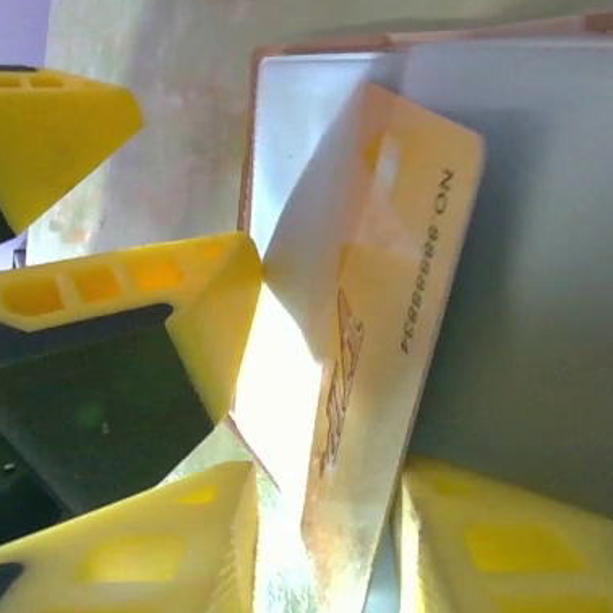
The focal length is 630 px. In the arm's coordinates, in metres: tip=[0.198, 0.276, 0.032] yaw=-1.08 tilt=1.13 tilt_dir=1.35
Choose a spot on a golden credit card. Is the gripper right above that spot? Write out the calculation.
Golden credit card: at (390, 336)
Where the gripper would land: (458, 467)
Error right in the picture ≈ 0.001 m
Error up in the picture ≈ 0.022 m
Picture right, in the arm's axes = (cos(yaw), sin(yaw)) = (cos(-1.08), sin(-1.08)) = (0.471, -0.882)
Picture up, in the arm's axes = (-sin(yaw), cos(yaw)) = (0.882, 0.471)
Move = error right × picture right + error up × picture up = 0.001 × (0.471, -0.882) + 0.022 × (0.882, 0.471) = (0.020, 0.009) m
Goal = tip + move = (0.198, 0.276) + (0.020, 0.009) = (0.218, 0.285) m
Distance to move = √(0.020² + 0.009²) = 0.022 m
Lined up (within 0.02 m)? 0.022 ≥ 0.02, so no
